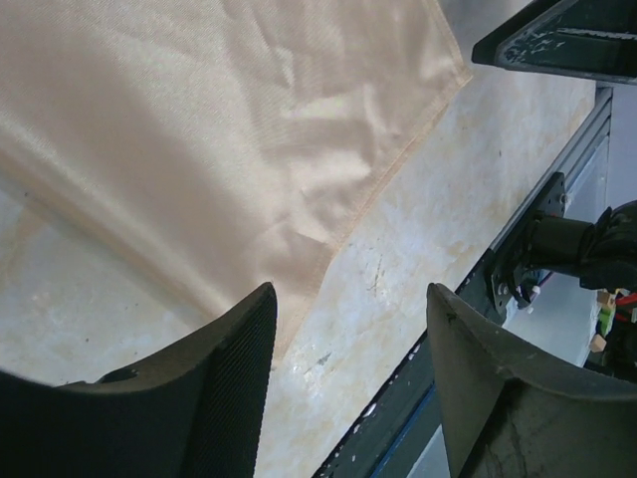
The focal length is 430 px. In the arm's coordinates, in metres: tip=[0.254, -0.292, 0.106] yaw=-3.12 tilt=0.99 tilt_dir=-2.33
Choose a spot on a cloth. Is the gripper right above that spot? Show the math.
Cloth: pixel (209, 123)
Where the gripper would land: (218, 249)
Error right in the image: about -0.002 m
Error up in the image: about 0.059 m
Image right, in the arm's axes = (cos(yaw), sin(yaw)) = (cos(-3.12), sin(-3.12)) = (-1.000, -0.022)
Image up, in the arm's axes = (-sin(yaw), cos(yaw)) = (0.022, -1.000)
Move = error right * image right + error up * image up = -0.002 * (-1.000, -0.022) + 0.059 * (0.022, -1.000) = (0.003, -0.059) m
Goal = tip + move = (0.254, -0.292) + (0.003, -0.059) = (0.257, -0.351) m
Length of the move = sqrt(0.003^2 + (-0.059)^2) = 0.059 m
Lined up (within 0.02 m)? 0.059 >= 0.02, so no
